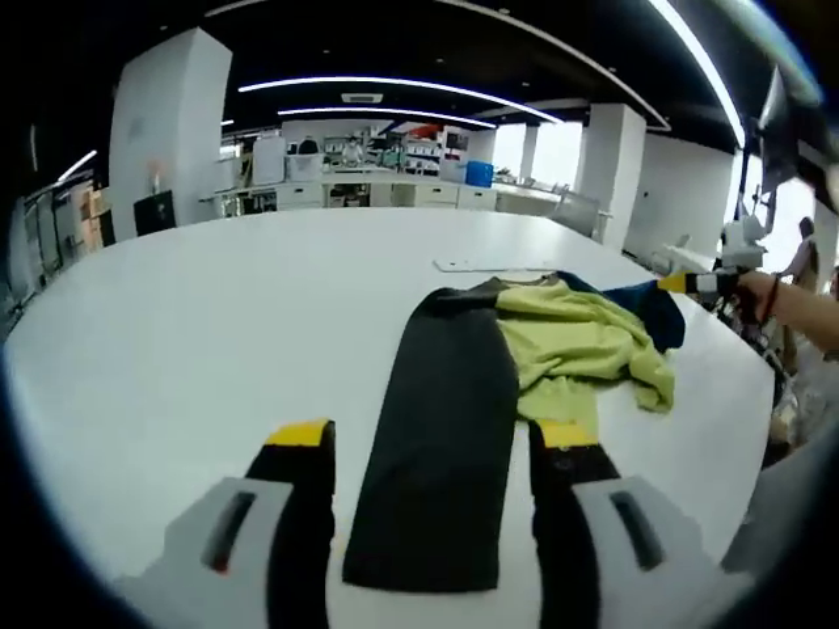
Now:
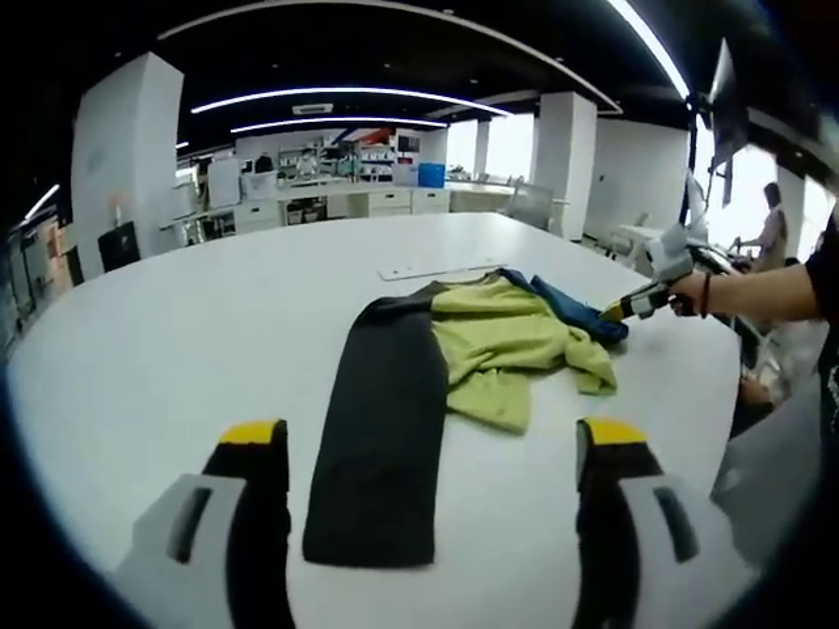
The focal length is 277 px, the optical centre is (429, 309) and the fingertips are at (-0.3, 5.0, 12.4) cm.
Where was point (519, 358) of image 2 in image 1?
[587, 367]
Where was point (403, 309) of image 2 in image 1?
[466, 303]
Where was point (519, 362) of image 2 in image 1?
[588, 371]
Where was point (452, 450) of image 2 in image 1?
[520, 460]
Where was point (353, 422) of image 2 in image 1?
[413, 422]
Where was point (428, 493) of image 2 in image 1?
[495, 508]
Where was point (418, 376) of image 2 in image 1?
[485, 377]
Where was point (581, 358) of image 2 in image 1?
[645, 370]
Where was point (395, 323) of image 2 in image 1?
[457, 316]
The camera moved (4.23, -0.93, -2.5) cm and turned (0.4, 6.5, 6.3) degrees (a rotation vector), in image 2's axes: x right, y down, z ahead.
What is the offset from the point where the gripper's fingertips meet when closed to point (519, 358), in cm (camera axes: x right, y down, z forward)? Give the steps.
Match in image 1: (587, 367)
Lens distortion: too large to triangulate
Depth ≈ 30.0 cm
Right of the camera ≈ 10.3 cm
Down from the camera ≈ 5.6 cm
From the fingertips = (right, down, depth) − fingertips = (10.3, 5.6, 30.0) − (-0.3, 5.0, 12.4) = (10.6, 0.6, 17.6) cm
Between the fingers? no
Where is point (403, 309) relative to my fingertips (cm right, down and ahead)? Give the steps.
Match in image 1: (466, 303)
Lens distortion: small
With the camera's turn undone = (466, 303) rotated by (-0.4, -6.5, -6.3) degrees = (434, 303)
Shift in x = 434 − 403 = 31 px
Pixels from centre = 434 − 429 = 5 px
Depth = (focal length × move right − pixels from centre × move ahead) ÷ shift = (277 × 4.23 − 5 × (-2.5)) ÷ 31 = (1171.71 − (-12.5)) ÷ 31 = 1184.21 ÷ 31 = 38.2 cm
Right of the camera ≈ -3.7 cm
Down from the camera ≈ 0.1 cm
From the fingertips = (right, down, depth) − fingertips = (-3.7, 0.1, 38.2) − (-0.3, 5.0, 12.4) = (-3.4, -4.9, 25.8) cm
Between the fingers? no
